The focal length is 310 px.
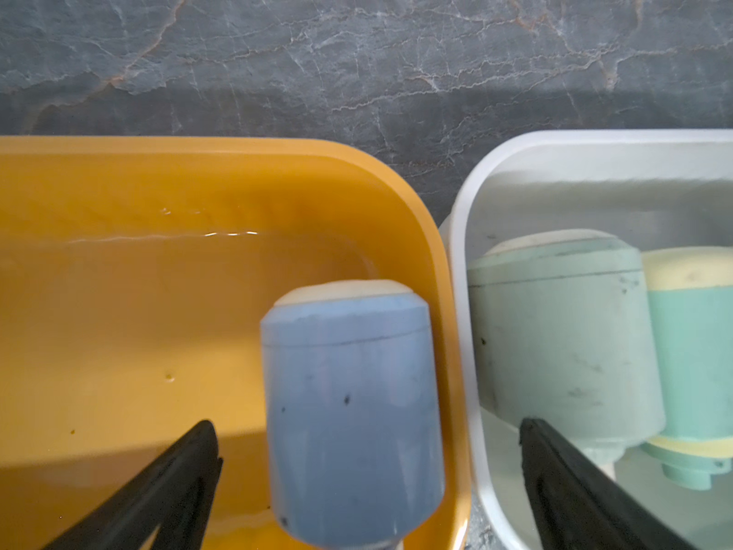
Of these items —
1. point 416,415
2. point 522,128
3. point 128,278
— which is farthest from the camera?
point 522,128

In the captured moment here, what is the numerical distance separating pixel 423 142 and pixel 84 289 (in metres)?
0.197

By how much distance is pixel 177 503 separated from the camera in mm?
82

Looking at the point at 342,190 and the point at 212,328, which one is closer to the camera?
the point at 342,190

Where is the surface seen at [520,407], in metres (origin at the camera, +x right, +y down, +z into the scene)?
(0.052, 0.041, 0.104)

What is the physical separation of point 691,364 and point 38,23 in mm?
334

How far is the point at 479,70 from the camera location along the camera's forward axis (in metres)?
0.203

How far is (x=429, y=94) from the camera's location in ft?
0.640

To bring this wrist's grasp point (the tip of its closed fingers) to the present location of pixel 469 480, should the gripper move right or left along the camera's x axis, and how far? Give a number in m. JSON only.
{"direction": "right", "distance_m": 0.037}

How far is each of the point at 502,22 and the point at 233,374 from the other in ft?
0.895

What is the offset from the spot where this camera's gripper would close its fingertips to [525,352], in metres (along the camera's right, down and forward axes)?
(0.053, -0.024, 0.006)

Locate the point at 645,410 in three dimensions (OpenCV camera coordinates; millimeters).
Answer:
(85, 39, 95)

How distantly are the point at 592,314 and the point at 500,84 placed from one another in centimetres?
17.3

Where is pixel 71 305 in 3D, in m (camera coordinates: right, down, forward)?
(-0.142, 0.014, 0.147)

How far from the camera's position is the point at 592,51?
22.1 centimetres

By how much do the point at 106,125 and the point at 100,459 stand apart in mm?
156

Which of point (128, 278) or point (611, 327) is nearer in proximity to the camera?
point (611, 327)

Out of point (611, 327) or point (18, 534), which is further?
point (18, 534)

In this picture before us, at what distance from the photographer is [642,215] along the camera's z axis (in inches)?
8.16

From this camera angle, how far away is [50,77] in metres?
0.158

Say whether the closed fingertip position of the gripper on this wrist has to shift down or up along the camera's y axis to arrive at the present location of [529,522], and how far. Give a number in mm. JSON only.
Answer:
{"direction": "down", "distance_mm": 42}

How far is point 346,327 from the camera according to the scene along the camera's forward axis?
0.081m

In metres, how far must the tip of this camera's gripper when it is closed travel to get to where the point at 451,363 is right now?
0.039

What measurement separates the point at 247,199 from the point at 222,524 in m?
0.143

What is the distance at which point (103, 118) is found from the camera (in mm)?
161

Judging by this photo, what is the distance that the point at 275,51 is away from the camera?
18.1cm

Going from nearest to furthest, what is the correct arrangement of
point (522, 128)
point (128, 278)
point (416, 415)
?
point (416, 415) < point (128, 278) < point (522, 128)
